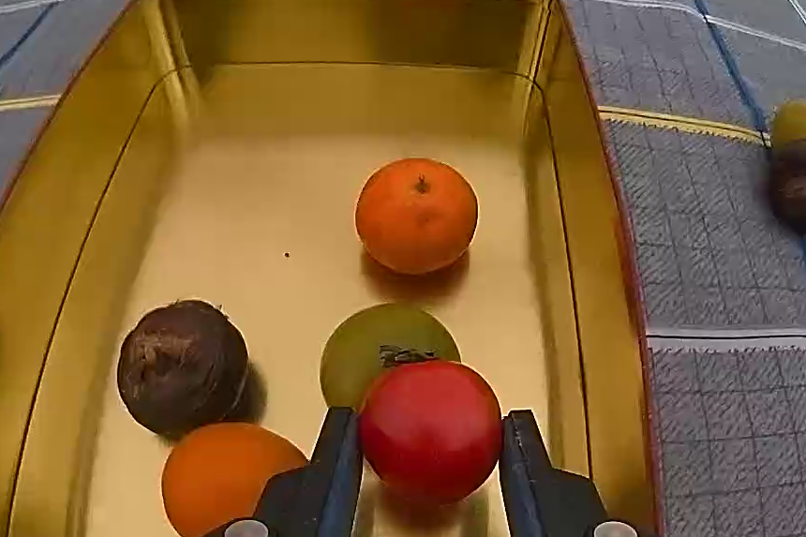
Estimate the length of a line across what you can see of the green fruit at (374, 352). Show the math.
Real size ~ 3.4 cm
Edge pixels: (320, 381), (438, 320)
Apparent size = sqrt((438 - 320)**2 + (381 - 320)**2) = 133 px
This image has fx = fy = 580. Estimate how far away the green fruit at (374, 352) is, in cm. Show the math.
Depth = focal length * real size / apparent size = 580 * 3.4 / 133 = 14.8 cm
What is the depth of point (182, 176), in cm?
20.5
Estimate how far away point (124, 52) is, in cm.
19.3
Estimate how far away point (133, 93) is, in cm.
20.6
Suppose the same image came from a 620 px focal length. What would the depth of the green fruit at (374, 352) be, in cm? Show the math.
Depth = focal length * real size / apparent size = 620 * 3.4 / 133 = 15.8 cm
